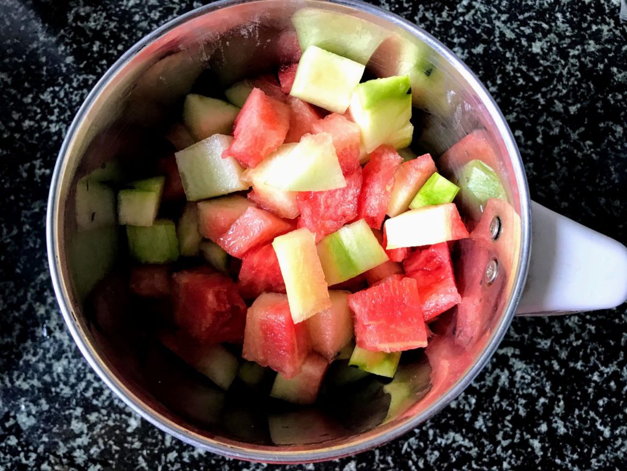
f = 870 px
Camera distance of point (200, 69)?
0.261 metres
Distance of the red watermelon flesh cube @ (275, 336) from camera < 0.11 metres?
nope
Find the distance between point (551, 328) and the chopped watermelon @ (378, 184).
0.085 metres
Along the viewing direction, how far away is the white fruit flesh @ (326, 79)?
0.257 metres
depth from camera for the watermelon chunk with green skin @ (302, 273)
0.251 metres
